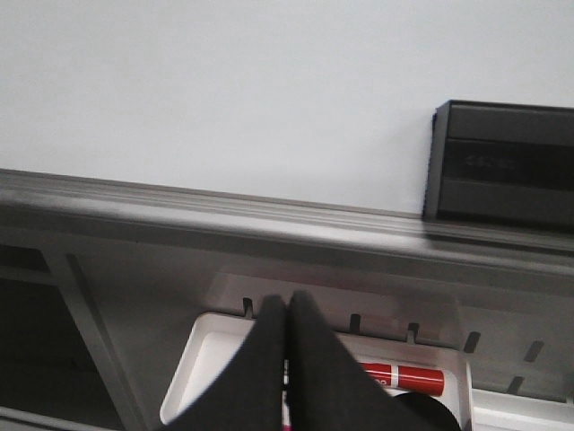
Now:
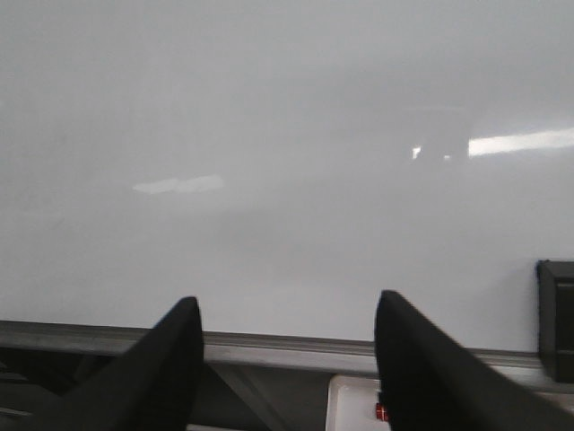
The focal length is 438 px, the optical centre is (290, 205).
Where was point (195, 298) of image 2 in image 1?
on the gripper
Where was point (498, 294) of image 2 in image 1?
[389, 148]
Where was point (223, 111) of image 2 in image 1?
out of view
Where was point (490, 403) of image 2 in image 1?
on the gripper
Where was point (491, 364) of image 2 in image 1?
[372, 219]
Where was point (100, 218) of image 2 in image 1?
out of view
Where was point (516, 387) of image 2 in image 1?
on the gripper
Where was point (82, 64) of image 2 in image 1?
out of view
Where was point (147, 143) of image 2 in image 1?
out of view
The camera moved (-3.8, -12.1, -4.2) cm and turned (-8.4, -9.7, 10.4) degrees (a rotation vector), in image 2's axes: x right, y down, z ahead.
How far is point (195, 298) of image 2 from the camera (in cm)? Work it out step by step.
Match in image 1: it moves with the camera, so can't triangulate
Depth ≈ 11.0 cm
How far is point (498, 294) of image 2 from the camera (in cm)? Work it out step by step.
Match in image 1: (389, 148)
Lens distortion: small
Corrected for the turn = (389, 148) rotated by (8.4, 9.7, -10.4) degrees = (456, 50)
Shift in y = 50 - 294 = -244 px
Pixels from centre = 50 - 205 = -155 px
Depth = (focal length · move down - pixels from centre · move ahead) / shift = (438 · (-12.1) - (-155) · (-4.2)) / (-244) = (-5299.8 - 651) / (-244) = -5950.8 / (-244) = 24.4 cm
